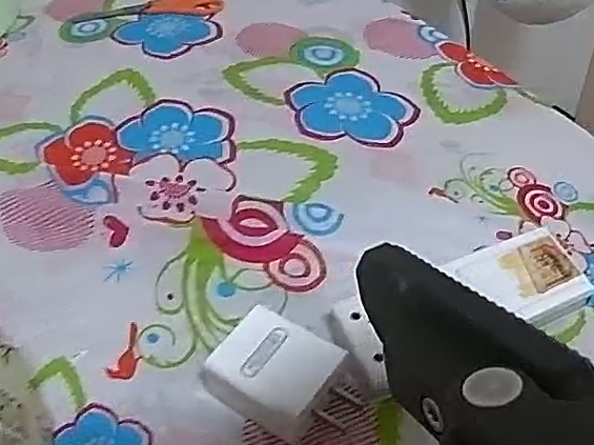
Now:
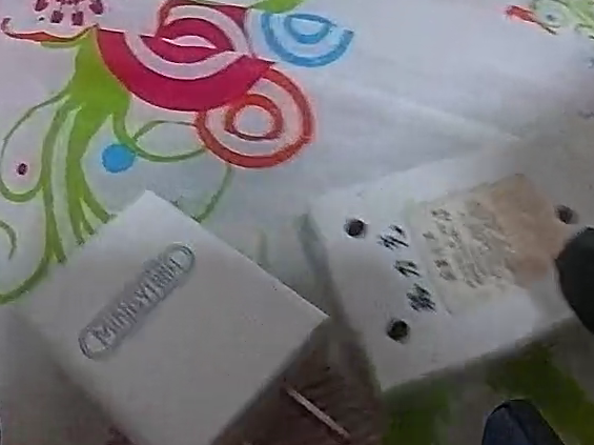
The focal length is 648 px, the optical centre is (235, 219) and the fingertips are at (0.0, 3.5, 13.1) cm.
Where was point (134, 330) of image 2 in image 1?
[264, 365]
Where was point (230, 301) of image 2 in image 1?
[304, 350]
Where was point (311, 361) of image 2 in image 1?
[342, 373]
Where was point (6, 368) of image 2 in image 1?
[186, 397]
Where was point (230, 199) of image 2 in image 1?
[290, 308]
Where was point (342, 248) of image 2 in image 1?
[350, 325]
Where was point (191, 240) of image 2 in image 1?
[283, 325]
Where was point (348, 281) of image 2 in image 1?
[354, 339]
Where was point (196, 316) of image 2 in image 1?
[290, 357]
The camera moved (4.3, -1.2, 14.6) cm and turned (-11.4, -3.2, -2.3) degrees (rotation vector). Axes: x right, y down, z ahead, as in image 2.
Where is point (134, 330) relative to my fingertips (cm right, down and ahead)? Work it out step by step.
Match in image 1: (264, 365)
Lens distortion: small
Corrected for the turn = (264, 365) rotated by (11.4, 3.2, 2.3) degrees = (296, 236)
Shift in x = 296 - 134 = 162 px
Pixels from centre = 296 - 235 = 61 px
Depth = (focal length × move right - pixels from centre × move ahead) / shift = (648 × 4.3 - 61 × 14.6) / 162 = (2786.4 - 890.6) / 162 = 1895.8 / 162 = 11.7 cm
Right of the camera = (x - centre x) × depth / focal length = (134 - 235) × 11.7 / 648 = -1.8 cm
Down from the camera = (y - centre y) × depth / focal length = (330 - 219) × 11.7 / 648 = 2.0 cm
Offset = (right, down, depth) - fingertips = (-1.8, 2.0, 11.7) - (0.0, 3.5, 13.1) = (-1.8, -1.5, -1.4) cm
If I closed now, would that point be between the fingertips? maybe
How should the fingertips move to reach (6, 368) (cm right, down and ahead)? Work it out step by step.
Match in image 1: (186, 397)
Lens distortion: large, but it mostly cancels out here
Corrected for the turn = (186, 397) rotated by (11.4, 3.2, 2.3) degrees = (219, 262)
Shift in x = 219 - 6 = 213 px
Pixels from centre = 219 - 235 = -16 px
Depth = (focal length × move right - pixels from centre × move ahead) / shift = (648 × 4.3 - (-16) × 14.6) / 213 = (2786.4 - (-233.6)) / 213 = 3020 / 213 = 14.2 cm
Right of the camera ≈ -5.3 cm
Down from the camera ≈ 3.5 cm
Offset = (right, down, depth) - fingertips = (-5.3, 3.5, 14.2) - (0.0, 3.5, 13.1) = (-5.3, 0.0, 1.1) cm
If I closed now, would that point be between the fingertips? no
